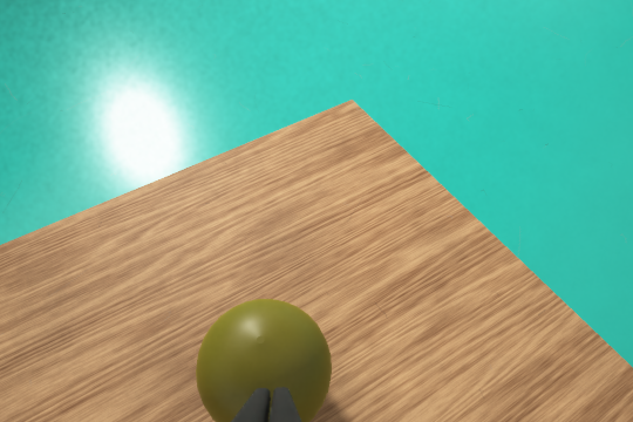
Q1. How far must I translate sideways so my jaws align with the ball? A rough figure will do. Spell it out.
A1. left five millimetres

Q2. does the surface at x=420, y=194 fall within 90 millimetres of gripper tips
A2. nope

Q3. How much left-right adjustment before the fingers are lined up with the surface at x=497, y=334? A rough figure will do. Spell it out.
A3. right one hundred eight millimetres

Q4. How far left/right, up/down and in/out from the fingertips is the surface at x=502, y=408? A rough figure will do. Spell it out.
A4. right one hundred one millimetres, down thirty-six millimetres, forward seventy-seven millimetres

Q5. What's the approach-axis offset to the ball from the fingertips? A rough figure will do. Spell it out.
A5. thirty-five millimetres

